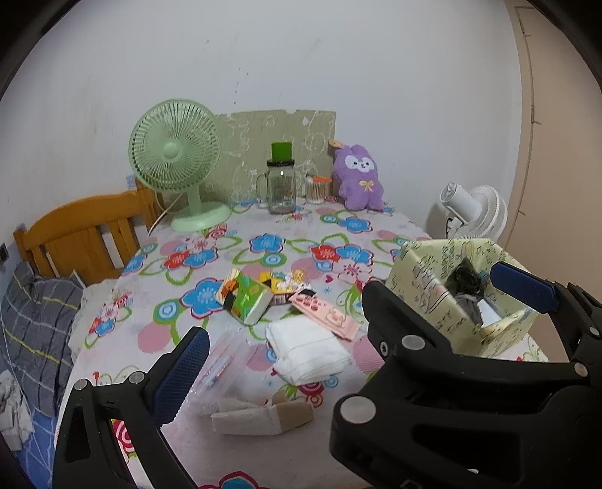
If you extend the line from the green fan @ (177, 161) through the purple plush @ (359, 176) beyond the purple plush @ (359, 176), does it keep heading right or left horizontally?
right

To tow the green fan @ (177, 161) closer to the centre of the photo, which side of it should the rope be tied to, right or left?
right

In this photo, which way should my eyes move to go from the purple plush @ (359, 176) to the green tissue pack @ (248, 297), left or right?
left

